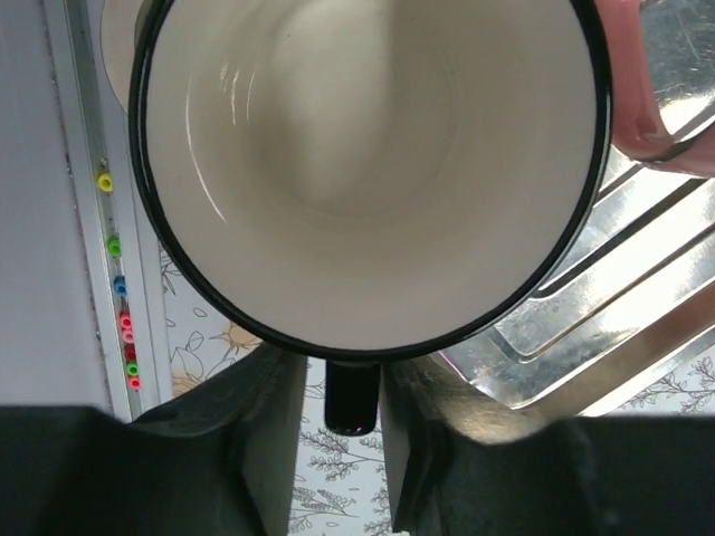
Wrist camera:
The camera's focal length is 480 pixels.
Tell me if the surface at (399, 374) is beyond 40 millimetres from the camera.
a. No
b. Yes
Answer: b. Yes
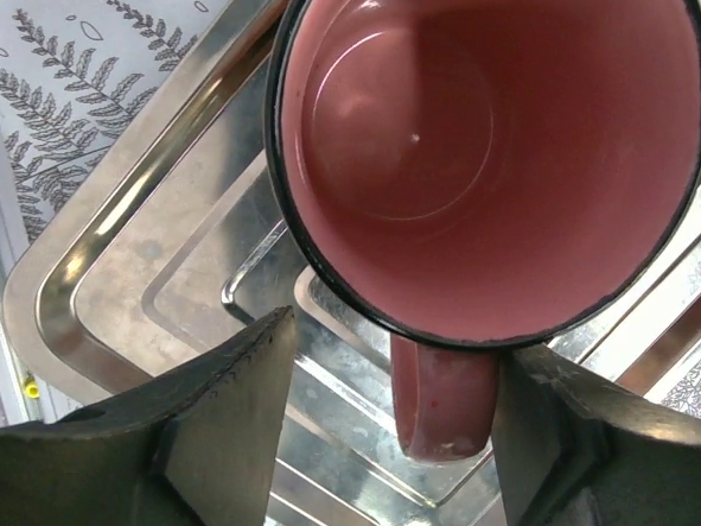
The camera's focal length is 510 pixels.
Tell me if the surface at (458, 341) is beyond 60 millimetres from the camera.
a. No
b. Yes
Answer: b. Yes
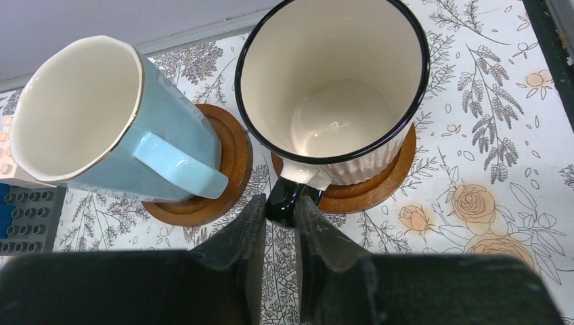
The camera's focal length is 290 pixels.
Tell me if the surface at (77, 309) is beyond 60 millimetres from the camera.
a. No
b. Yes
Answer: a. No
